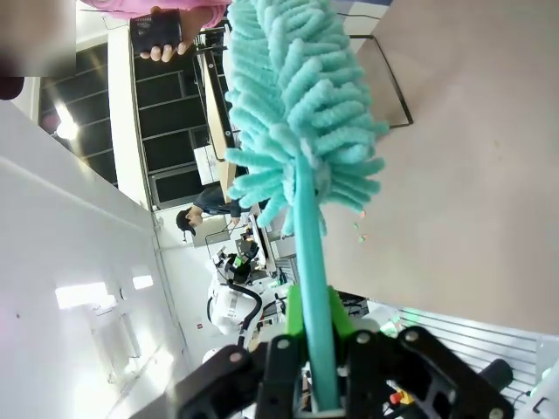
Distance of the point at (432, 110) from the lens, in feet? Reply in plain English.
Estimated at 1.6 feet.

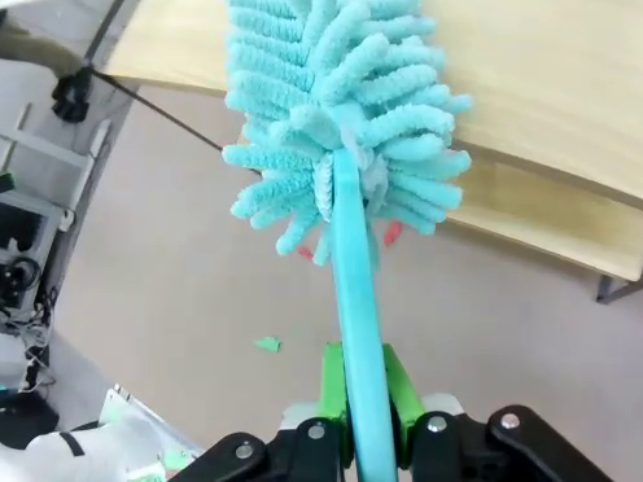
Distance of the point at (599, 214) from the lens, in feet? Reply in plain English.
Estimated at 1.0 feet.

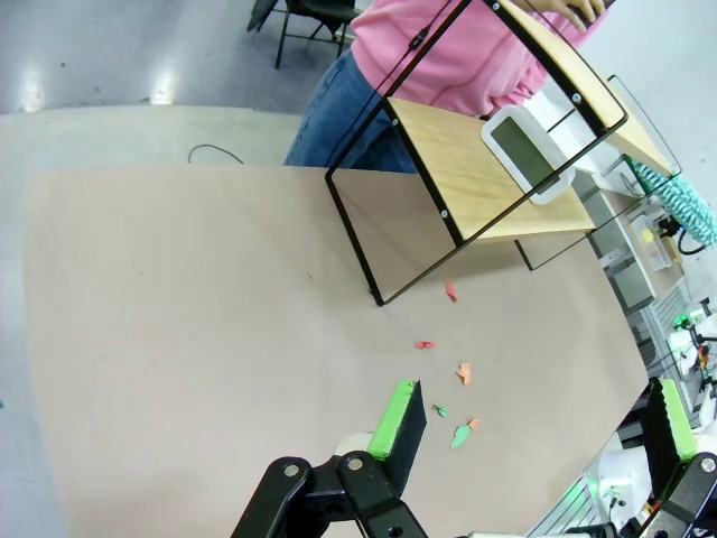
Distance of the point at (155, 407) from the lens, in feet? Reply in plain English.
Estimated at 1.1 feet.

